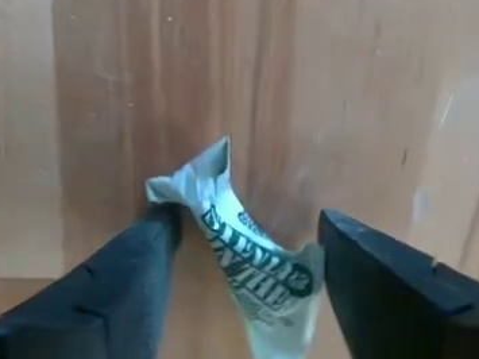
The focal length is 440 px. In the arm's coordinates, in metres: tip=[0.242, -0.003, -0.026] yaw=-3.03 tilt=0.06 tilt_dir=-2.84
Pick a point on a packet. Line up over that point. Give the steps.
Packet: at (274, 275)
Going straight down, the gripper lands at: (249, 224)
Error right in the image ≈ 0.002 m
Error up in the image ≈ 0.000 m
Image right, in the arm's axes = (cos(yaw), sin(yaw)) = (cos(-3.03), sin(-3.03)) = (-0.994, -0.111)
Image up, in the arm's axes = (-sin(yaw), cos(yaw)) = (0.111, -0.994)
Move = error right × image right + error up × image up = 0.002 × (-0.994, -0.111) + 0.000 × (0.111, -0.994) = (-0.002, 0.000) m
Goal = tip + move = (0.242, -0.003) + (-0.002, 0.000) = (0.240, -0.003) m
Distance to move = √((-0.002)² + 0.000²) = 0.002 m
Lined up already (within 0.02 m)? 0.002 < 0.02, so yes
